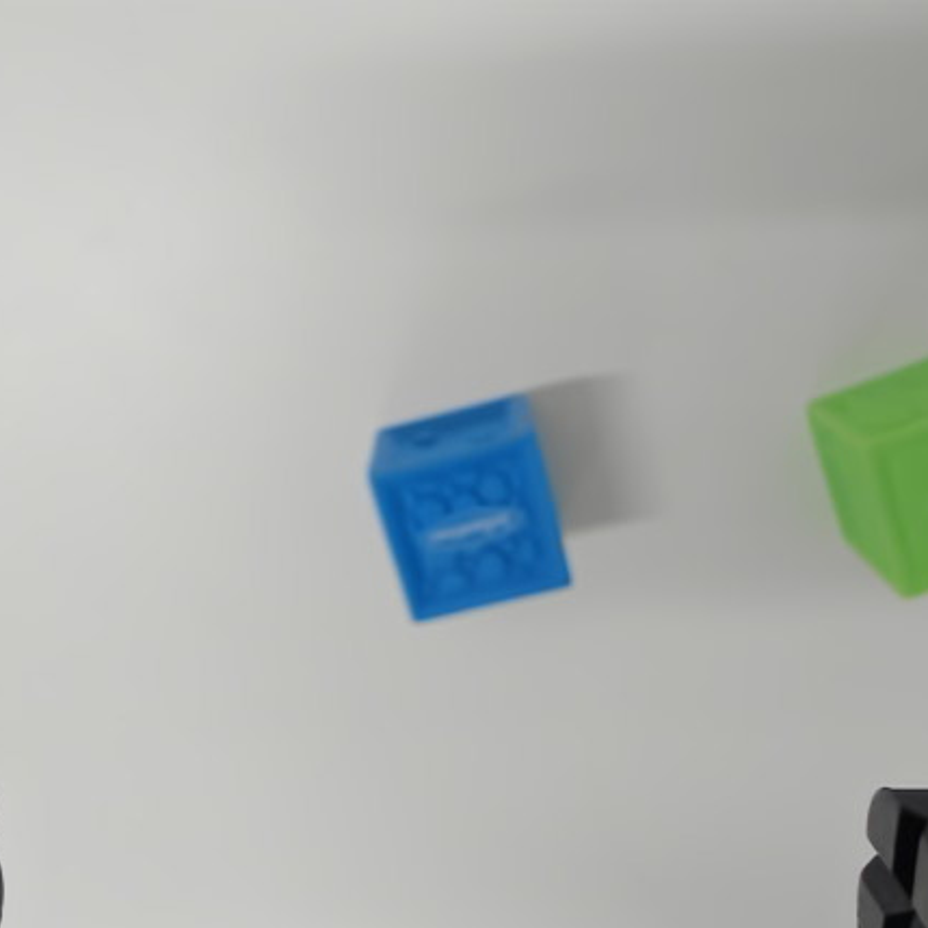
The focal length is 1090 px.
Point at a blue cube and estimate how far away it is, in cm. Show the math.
Location: (464, 492)
Edge pixels: (386, 530), (549, 488)
Apparent size = √((549 - 386)² + (530 - 488)²) = 168 px
True size ≈ 5.3 cm
Distance = focal length · true size / apparent size = 1090 · 5.3 / 168 = 34.4 cm
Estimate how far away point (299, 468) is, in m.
0.390
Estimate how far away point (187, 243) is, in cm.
36.4
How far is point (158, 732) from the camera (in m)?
0.425
